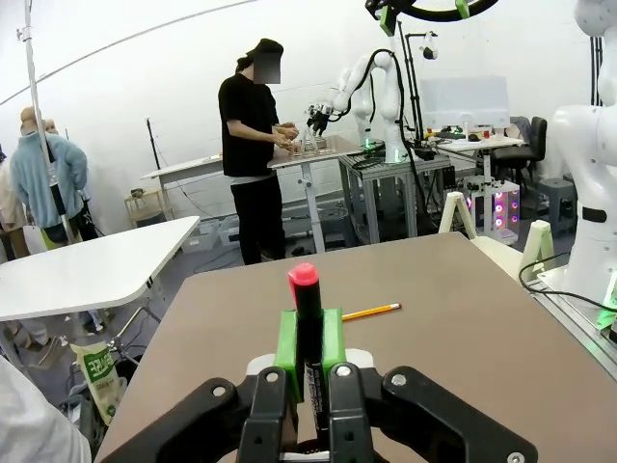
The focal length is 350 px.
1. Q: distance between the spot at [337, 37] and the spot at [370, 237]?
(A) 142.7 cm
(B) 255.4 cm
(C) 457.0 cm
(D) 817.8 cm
(B)
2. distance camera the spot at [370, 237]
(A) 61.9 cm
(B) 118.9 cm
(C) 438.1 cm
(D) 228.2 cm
(D)
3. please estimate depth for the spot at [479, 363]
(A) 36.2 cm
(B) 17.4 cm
(A)
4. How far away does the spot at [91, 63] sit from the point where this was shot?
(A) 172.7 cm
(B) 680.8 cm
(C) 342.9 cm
(C)
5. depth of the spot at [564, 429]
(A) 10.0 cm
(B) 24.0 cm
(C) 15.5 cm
(B)
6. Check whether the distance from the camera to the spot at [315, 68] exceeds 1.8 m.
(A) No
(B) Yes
(B)
